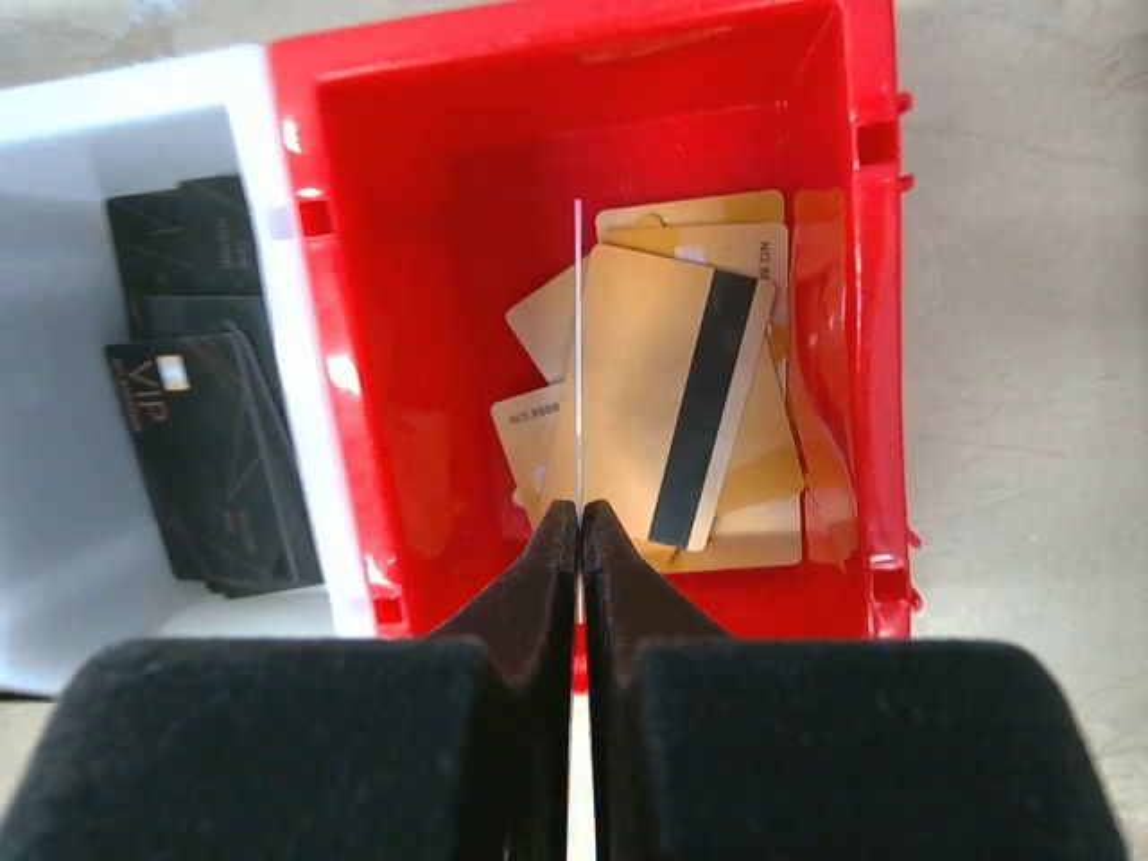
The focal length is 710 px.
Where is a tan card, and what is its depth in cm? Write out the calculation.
Location: (675, 330)
Endpoints: (586, 384), (740, 417)
Apparent size = √((740 - 586)² + (417 - 384)²) = 157 px
Real size ≈ 4.7 cm
Distance = focal length × real size / apparent size = 710 × 4.7 / 157 = 21.3 cm
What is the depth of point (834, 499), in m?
0.174
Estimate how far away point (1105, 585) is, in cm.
21.9
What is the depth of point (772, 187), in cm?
20.1
